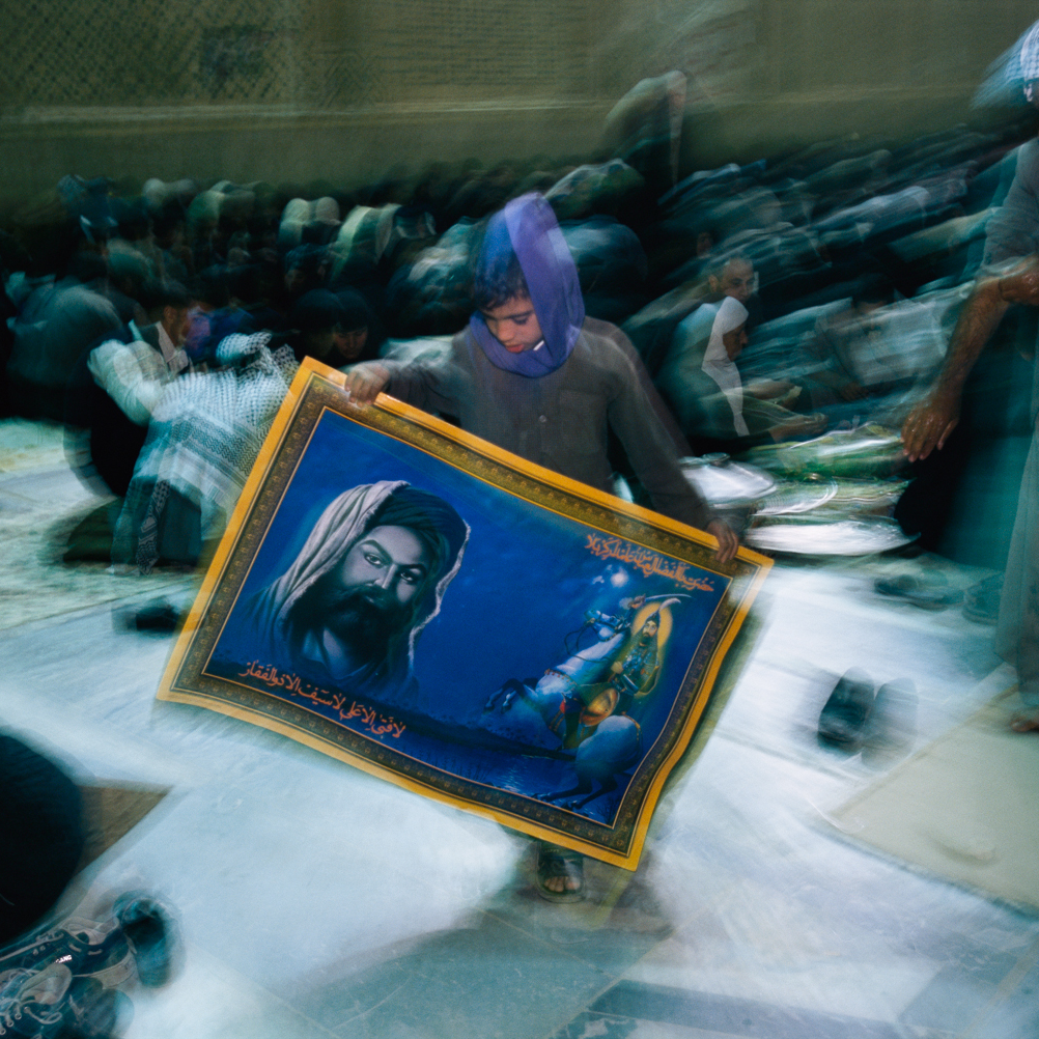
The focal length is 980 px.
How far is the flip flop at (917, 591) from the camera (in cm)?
333.4
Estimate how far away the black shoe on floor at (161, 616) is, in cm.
336.5
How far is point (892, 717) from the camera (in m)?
2.63
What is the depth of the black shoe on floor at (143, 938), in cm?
175.2
